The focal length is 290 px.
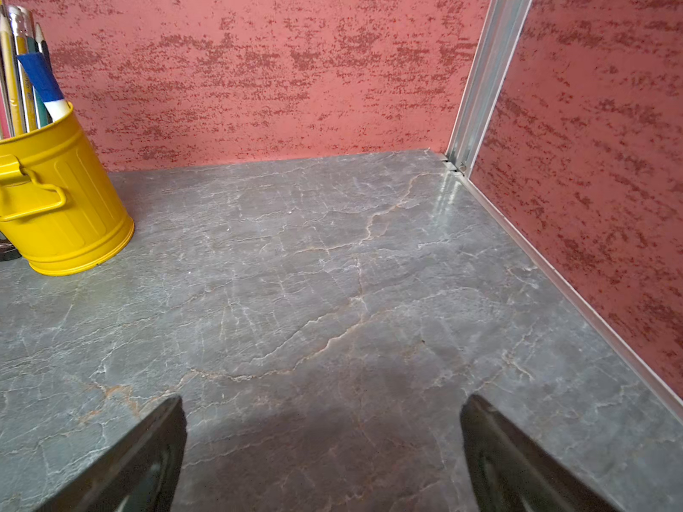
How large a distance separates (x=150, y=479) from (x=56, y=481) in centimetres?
13.6

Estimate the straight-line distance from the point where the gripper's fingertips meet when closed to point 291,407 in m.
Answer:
0.100

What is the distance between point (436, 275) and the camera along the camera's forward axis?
0.885 ft

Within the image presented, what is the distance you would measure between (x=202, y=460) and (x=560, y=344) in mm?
255

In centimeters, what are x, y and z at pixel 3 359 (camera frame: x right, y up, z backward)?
(-24.4, -7.0, -18.9)

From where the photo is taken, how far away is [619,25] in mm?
270

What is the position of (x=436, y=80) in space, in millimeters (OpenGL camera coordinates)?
(132, 232, -414)

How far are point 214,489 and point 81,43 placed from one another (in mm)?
437

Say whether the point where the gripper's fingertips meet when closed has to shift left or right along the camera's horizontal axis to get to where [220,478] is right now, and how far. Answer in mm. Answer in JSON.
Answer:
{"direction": "left", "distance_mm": 60}

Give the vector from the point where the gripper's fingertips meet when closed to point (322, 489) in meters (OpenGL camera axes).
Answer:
(-0.004, -0.069, -0.061)

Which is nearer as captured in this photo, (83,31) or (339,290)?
(339,290)

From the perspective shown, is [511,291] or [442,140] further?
[442,140]

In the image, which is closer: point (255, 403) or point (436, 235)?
point (255, 403)

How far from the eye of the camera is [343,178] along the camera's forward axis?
37.7 centimetres

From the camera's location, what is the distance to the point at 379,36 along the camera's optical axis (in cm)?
36.4

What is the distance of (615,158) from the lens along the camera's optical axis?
0.283 metres

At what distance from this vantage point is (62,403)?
0.568ft

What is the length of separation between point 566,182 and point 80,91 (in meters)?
0.577

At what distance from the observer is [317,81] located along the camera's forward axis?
0.381m

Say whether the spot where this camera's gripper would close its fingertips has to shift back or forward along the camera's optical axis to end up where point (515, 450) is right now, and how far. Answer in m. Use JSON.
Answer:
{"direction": "back", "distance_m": 0.021}

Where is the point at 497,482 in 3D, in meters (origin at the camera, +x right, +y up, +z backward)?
(0.043, -0.059, -0.085)

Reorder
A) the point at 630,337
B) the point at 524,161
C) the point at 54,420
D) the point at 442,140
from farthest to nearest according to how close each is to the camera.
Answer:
the point at 442,140
the point at 524,161
the point at 630,337
the point at 54,420

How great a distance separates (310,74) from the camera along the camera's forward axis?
0.373 meters

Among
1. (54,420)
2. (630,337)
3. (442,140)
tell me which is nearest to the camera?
(54,420)

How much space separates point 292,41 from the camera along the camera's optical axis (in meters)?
0.346

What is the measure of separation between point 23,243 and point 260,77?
0.979 feet
